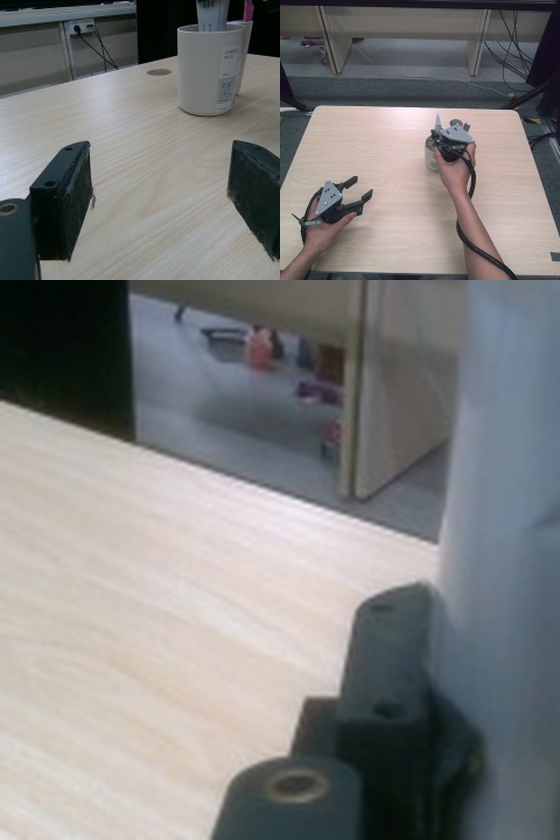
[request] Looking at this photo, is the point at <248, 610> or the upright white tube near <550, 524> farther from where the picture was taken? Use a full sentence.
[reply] Of the point at <248, 610> and the upright white tube near <550, 524>, the one with the larger depth is the point at <248, 610>.
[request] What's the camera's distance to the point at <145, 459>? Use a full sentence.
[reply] The range from the camera to the point at <145, 459> is 473 millimetres.
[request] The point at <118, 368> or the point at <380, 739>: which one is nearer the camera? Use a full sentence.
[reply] The nearer to the camera, of the point at <118, 368> and the point at <380, 739>, is the point at <380, 739>.
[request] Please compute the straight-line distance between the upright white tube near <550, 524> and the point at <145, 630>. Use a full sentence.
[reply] The upright white tube near <550, 524> and the point at <145, 630> are 280 millimetres apart.
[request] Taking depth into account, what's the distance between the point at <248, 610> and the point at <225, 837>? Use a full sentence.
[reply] The direct distance between the point at <248, 610> and the point at <225, 837> works out to 285 millimetres.
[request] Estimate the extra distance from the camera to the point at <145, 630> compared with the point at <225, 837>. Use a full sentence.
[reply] Relative to the camera, the point at <145, 630> is deeper than the point at <225, 837> by 274 millimetres.
